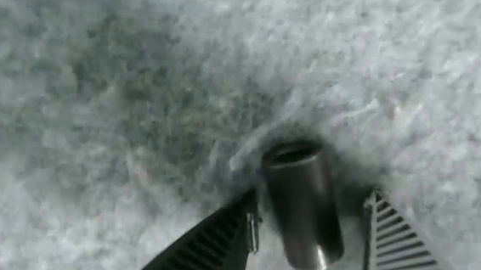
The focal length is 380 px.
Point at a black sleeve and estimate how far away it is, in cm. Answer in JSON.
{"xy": [303, 202], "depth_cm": 10.1}
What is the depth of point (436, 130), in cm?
10.6
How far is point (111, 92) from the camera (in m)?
0.101
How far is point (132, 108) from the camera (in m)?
0.102
